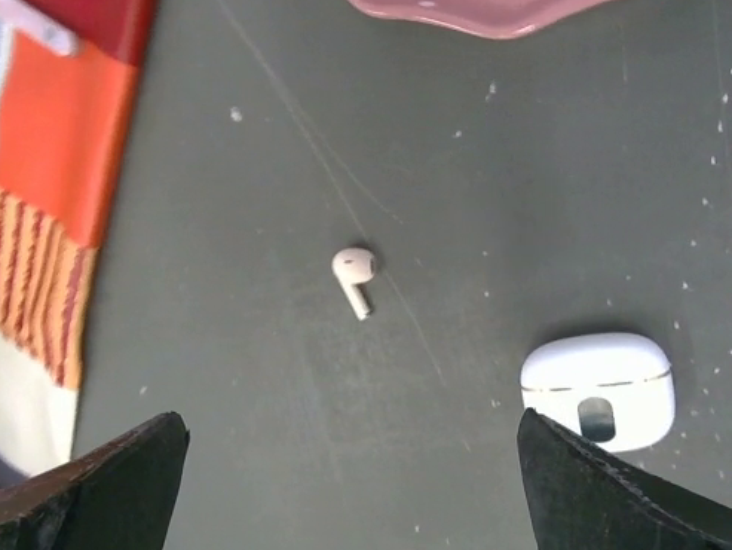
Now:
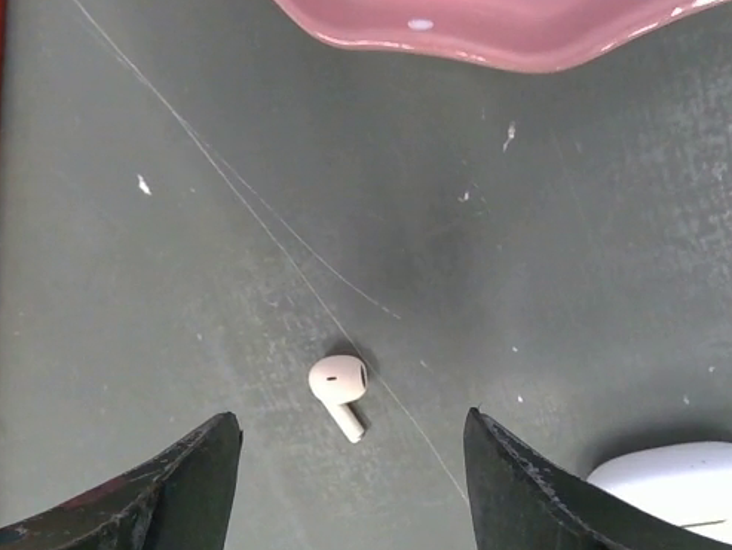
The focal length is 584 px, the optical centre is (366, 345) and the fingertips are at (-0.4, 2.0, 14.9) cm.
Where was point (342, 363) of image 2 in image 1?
[358, 253]
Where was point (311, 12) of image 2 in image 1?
out of view
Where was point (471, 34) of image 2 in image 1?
[459, 12]
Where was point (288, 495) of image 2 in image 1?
[309, 364]
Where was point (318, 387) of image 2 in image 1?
[338, 268]
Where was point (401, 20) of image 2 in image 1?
[414, 0]
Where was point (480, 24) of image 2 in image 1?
[465, 5]
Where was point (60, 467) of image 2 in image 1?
[145, 330]
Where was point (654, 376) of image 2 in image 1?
[586, 282]
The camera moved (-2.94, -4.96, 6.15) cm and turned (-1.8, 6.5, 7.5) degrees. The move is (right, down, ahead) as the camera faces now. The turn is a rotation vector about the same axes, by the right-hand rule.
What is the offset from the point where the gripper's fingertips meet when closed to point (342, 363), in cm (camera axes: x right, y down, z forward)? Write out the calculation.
In image 1: (358, 253)
Lens distortion: small
Without the rotation = (358, 253) rotated by (1.8, -6.5, -7.5) degrees = (278, 239)
Disparity in y = 239 - 363 = -124 px
Pixels from centre = 239 - 345 = -106 px
Depth = (focal length * move down - pixels from centre * move ahead) / disparity = (584 * (-4.96) - (-106) * 6.15) / (-124) = (-2896.64 - (-651.9)) / (-124) = -2244.74 / (-124) = 18.1 cm
Right of the camera = (x - centre x) * depth / focal length = (342 - 366) * 18.1 / 584 = -0.7 cm
Down from the camera = (y - centre y) * depth / focal length = (363 - 345) * 18.1 / 584 = 0.6 cm
From the fingertips = (right, down, depth) - fingertips = (-0.7, 0.6, 18.1) - (-0.4, 2.0, 14.9) = (-0.3, -1.4, 3.2) cm
Between the fingers? no
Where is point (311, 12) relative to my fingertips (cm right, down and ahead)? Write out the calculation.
In image 1: out of view, so can't triangulate
Depth ≈ 13.3 cm
Right of the camera = (x - centre x) * depth / focal length = (311 - 366) * 13.3 / 584 = -1.3 cm
Down from the camera = (y - centre y) * depth / focal length = (12 - 345) * 13.3 / 584 = -7.6 cm
From the fingertips = (right, down, depth) - fingertips = (-1.3, -7.6, 13.3) - (-0.4, 2.0, 14.9) = (-0.9, -9.6, -1.6) cm
Between the fingers? no
